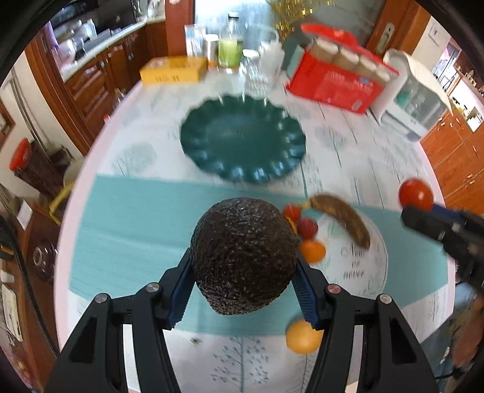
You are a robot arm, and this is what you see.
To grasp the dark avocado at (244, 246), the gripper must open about 5.3 cm.
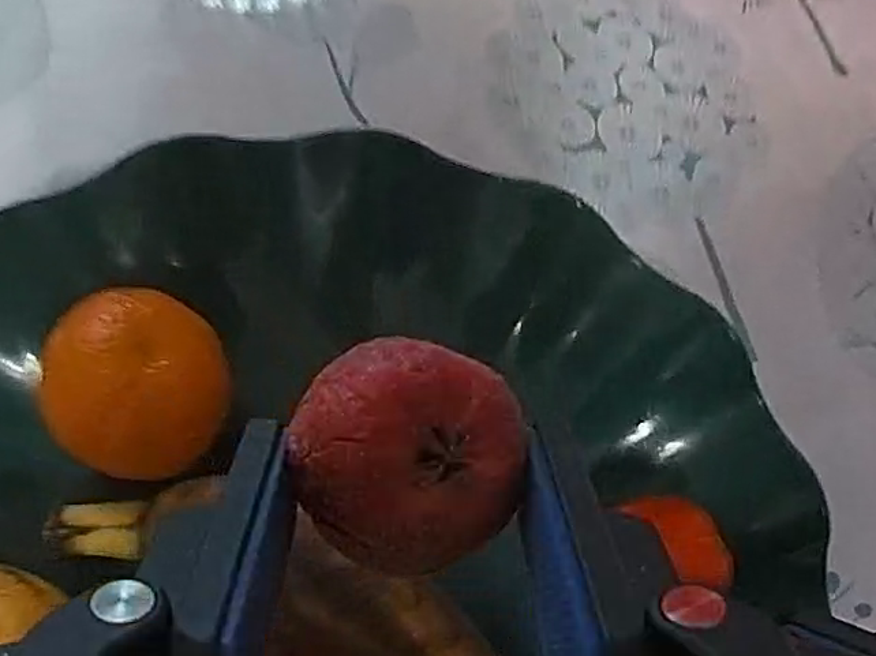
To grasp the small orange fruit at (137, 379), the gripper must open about 4.0 cm.
